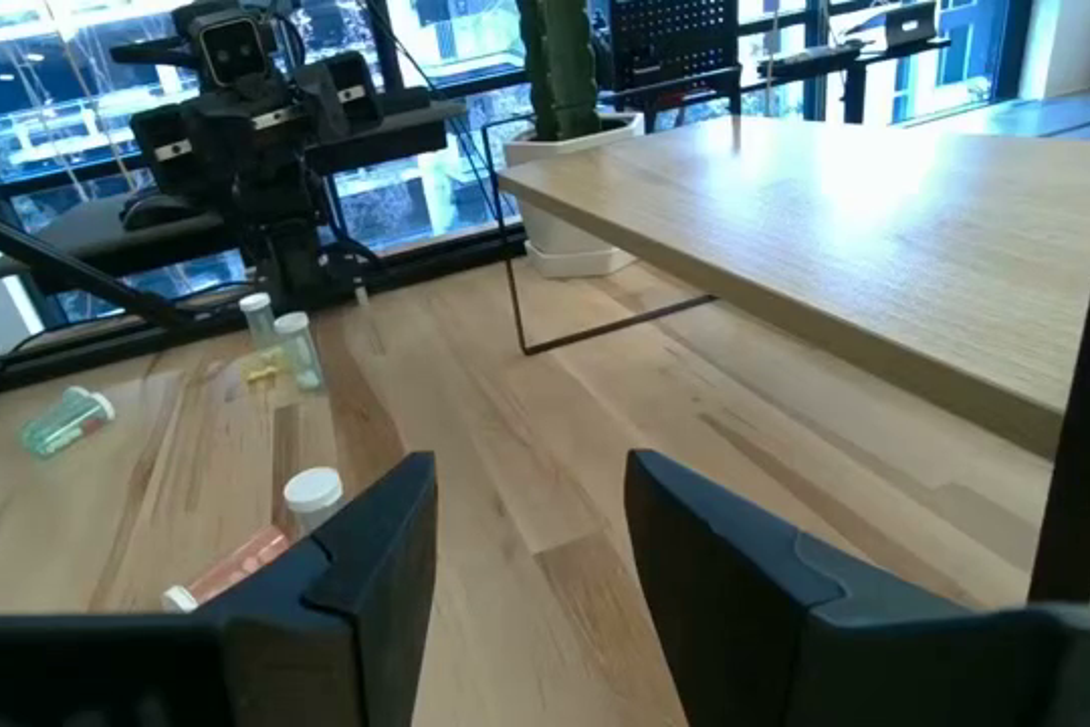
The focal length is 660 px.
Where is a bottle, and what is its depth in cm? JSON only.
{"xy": [293, 324], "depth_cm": 52.7}
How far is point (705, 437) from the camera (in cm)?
38.8
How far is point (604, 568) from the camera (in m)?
0.309
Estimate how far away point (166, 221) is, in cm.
102.0
